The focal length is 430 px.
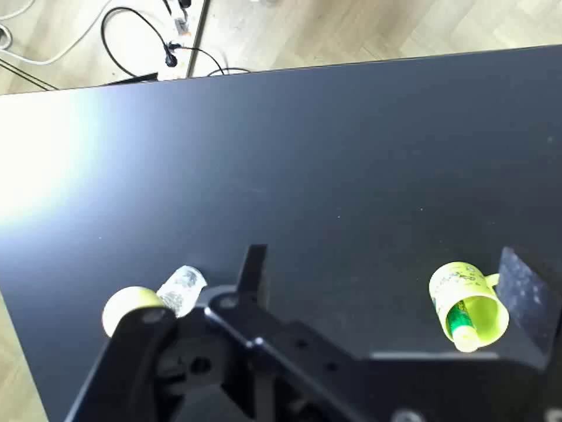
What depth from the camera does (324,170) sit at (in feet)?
2.023

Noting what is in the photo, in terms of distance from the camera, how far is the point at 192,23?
132.9cm

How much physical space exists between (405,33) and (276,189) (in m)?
0.881

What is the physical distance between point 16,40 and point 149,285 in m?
1.165

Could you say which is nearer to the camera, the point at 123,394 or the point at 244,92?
the point at 123,394

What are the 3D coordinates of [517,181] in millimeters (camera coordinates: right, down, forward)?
(334, -42, 589)

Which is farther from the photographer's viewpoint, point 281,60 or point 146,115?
point 281,60

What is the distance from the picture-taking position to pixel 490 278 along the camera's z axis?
2.070ft

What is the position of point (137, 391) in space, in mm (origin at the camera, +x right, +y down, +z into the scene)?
(-28, 35, 85)

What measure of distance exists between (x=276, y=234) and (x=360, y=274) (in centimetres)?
14.5

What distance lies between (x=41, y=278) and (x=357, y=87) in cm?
59.7

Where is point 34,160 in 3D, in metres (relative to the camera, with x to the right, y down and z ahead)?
(-0.367, -0.075, 0.666)

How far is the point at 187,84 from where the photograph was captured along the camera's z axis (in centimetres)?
59.8

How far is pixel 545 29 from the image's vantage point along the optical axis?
3.943ft

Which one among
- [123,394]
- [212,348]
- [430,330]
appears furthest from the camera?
[430,330]

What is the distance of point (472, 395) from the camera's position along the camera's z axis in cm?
8.3

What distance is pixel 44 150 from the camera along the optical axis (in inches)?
25.89

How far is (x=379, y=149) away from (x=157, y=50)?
1.042m

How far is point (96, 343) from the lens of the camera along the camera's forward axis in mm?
773

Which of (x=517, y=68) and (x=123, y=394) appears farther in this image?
(x=517, y=68)

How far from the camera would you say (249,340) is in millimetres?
97

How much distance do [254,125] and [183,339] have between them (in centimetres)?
51.9

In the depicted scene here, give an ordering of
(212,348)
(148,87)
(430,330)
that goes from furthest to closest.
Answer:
1. (430,330)
2. (148,87)
3. (212,348)
